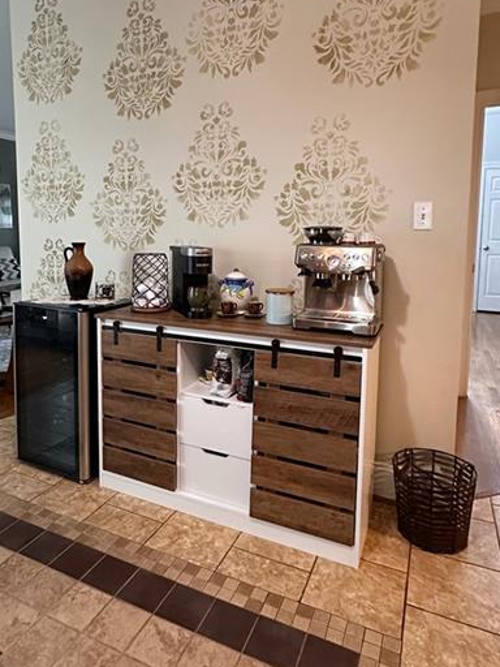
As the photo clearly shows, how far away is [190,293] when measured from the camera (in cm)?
208

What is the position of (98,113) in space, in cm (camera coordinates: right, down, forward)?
(-88, -127, 247)

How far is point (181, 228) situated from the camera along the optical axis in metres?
2.40

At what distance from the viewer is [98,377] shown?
217 cm

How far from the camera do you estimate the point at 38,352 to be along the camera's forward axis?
231 centimetres

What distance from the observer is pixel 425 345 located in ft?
6.85

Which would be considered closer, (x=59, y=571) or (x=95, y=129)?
(x=59, y=571)

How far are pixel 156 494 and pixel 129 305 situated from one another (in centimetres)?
90

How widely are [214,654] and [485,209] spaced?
21.8ft

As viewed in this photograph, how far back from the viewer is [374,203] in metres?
2.02

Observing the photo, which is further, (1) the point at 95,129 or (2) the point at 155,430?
(1) the point at 95,129

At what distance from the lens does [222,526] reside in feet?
6.74

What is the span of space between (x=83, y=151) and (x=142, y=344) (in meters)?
1.32

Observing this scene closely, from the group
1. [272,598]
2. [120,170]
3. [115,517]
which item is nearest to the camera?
[272,598]

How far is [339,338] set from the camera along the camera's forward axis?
1.73 m

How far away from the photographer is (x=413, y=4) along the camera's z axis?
1.81m

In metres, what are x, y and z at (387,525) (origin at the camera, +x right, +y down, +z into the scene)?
(0.56, 0.79, 2.14)

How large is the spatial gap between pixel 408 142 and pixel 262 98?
705mm

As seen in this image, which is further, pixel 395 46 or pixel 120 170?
pixel 120 170

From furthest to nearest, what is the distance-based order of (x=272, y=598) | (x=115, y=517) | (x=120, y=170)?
(x=120, y=170), (x=115, y=517), (x=272, y=598)

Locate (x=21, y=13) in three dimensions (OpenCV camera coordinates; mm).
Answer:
(-1429, -1999, 2565)

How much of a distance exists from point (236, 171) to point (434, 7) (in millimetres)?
1047

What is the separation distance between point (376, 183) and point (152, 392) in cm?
134
